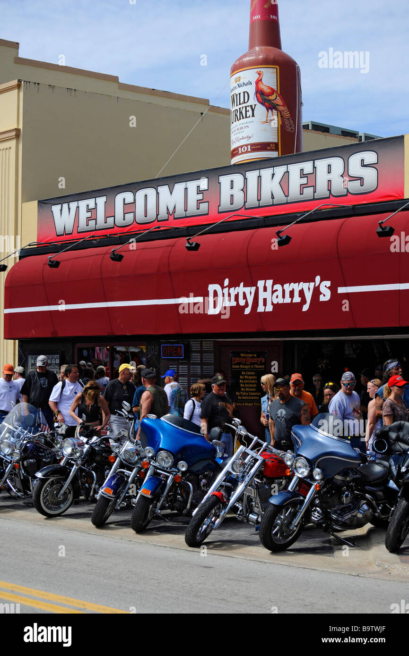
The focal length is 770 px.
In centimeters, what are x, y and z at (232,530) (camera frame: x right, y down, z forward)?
(36, 263, 998)

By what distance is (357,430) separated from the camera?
10914 millimetres

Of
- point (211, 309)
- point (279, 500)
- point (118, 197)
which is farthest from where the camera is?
point (118, 197)

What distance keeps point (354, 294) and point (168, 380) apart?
344cm

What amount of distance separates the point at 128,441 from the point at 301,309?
466cm

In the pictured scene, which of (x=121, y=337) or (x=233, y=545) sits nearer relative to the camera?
(x=233, y=545)

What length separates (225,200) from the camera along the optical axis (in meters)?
15.7

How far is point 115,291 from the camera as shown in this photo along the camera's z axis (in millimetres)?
16469

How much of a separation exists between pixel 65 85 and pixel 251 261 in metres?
15.0

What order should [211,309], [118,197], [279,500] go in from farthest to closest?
[118,197] → [211,309] → [279,500]

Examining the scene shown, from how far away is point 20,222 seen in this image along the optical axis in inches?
796

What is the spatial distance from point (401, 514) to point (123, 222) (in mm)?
11316

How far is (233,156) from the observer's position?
16.4 metres

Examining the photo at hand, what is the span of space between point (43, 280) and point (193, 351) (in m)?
4.47

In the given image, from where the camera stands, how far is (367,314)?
12.5 metres

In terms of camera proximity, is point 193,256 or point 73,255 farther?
point 73,255

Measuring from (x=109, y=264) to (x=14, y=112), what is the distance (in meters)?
6.20

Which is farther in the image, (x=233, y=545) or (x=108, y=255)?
(x=108, y=255)

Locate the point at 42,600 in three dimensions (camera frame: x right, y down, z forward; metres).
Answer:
(-1.31, 2.21, 6.25)

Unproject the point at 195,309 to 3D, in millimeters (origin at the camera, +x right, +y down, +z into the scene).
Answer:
(-174, -353, 14945)

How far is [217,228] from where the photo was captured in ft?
51.0

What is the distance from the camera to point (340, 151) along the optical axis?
13.8 meters

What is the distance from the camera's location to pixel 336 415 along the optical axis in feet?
34.7
